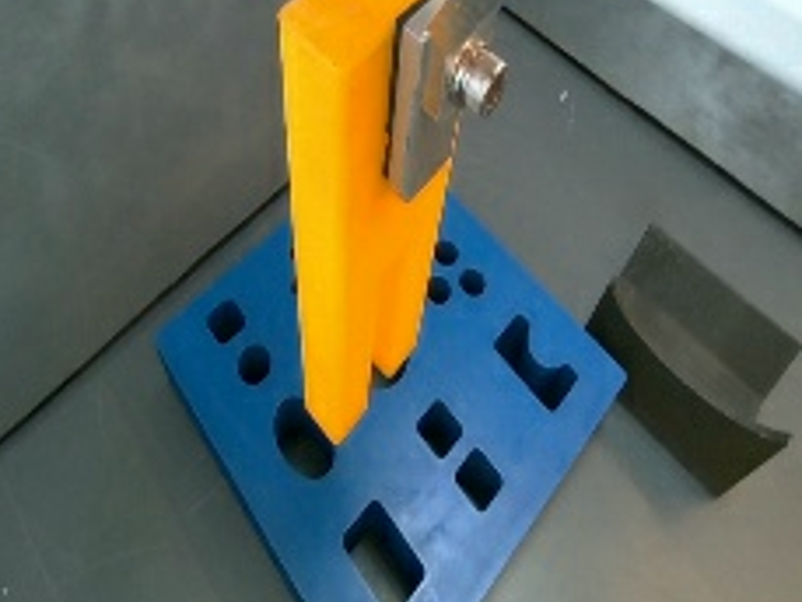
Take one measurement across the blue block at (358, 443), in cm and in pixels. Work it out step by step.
Actual size ≈ 22.7 cm
Endpoints: (263, 531), (534, 283)
Apparent size = √((534 - 263)² + (531 - 283)²) = 367 px
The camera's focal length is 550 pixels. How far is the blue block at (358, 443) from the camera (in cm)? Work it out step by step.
Depth = focal length · actual size / apparent size = 550 · 22.7 / 367 = 34.0 cm
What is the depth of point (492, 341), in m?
0.377
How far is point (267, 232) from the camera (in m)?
0.477
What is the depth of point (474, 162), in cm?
52.3
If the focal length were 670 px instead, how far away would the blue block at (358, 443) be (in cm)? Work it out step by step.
Depth = focal length · actual size / apparent size = 670 · 22.7 / 367 = 41.4 cm
